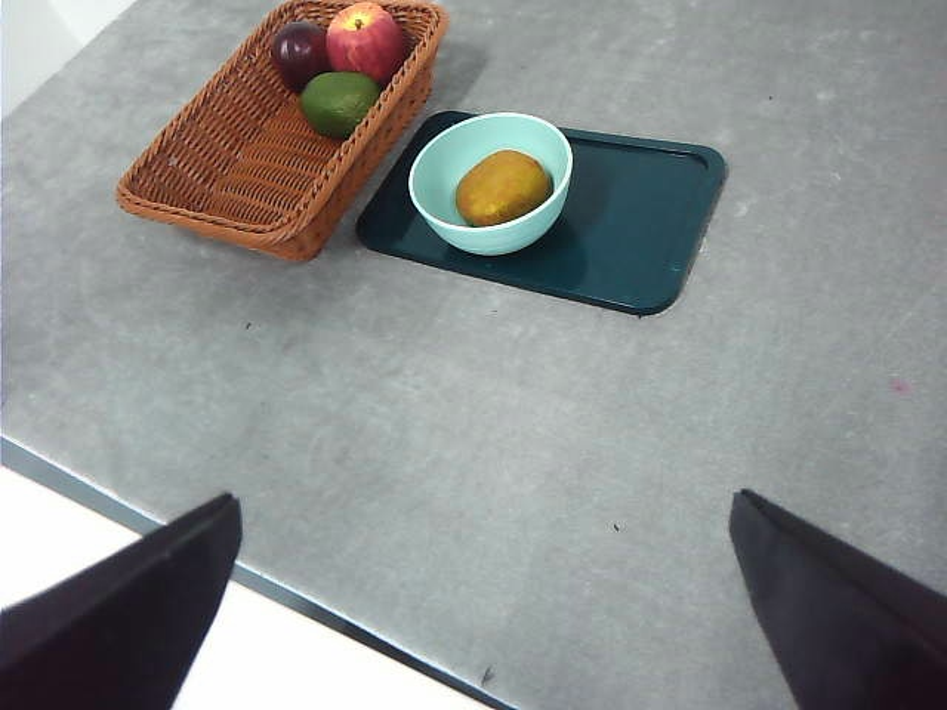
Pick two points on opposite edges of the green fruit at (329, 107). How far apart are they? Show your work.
Physical size ≈ 6.1 cm
Edges: (313, 128), (357, 73)
Size in pixels = √((357 − 313)² + (128 − 73)²) = 70 px
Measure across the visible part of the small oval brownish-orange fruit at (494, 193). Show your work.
Physical size ≈ 6.8 cm
Edges: (463, 216), (537, 163)
Size in pixels = √((537 − 463)² + (216 − 163)²) = 91 px
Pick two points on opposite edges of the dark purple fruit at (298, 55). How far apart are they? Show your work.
Physical size ≈ 5.0 cm
Edges: (273, 59), (324, 51)
Size in pixels = √((324 − 273)² + (59 − 51)²) = 52 px
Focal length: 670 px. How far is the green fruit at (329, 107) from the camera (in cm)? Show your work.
Distance from the camera = focal length × physical size ÷ size in pixels = 670 × 6.1 ÷ 70 = 58.4 cm
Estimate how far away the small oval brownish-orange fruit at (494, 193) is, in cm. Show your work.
Distance from the camera = focal length × physical size ÷ size in pixels = 670 × 6.8 ÷ 91 = 50.1 cm
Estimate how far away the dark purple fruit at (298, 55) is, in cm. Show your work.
Distance from the camera = focal length × physical size ÷ size in pixels = 670 × 5.0 ÷ 52 = 64.4 cm
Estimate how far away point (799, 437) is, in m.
0.395
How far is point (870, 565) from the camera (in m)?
0.093
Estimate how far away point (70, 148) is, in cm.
70.7
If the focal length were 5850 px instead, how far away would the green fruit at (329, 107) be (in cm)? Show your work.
Distance from the camera = focal length × physical size ÷ size in pixels = 5850 × 6.1 ÷ 70 = 509.8 cm
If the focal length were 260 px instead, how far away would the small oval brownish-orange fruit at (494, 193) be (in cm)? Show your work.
Distance from the camera = focal length × physical size ÷ size in pixels = 260 × 6.8 ÷ 91 = 19.4 cm
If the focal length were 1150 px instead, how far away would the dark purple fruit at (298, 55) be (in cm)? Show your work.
Distance from the camera = focal length × physical size ÷ size in pixels = 1150 × 5.0 ÷ 52 = 110.6 cm
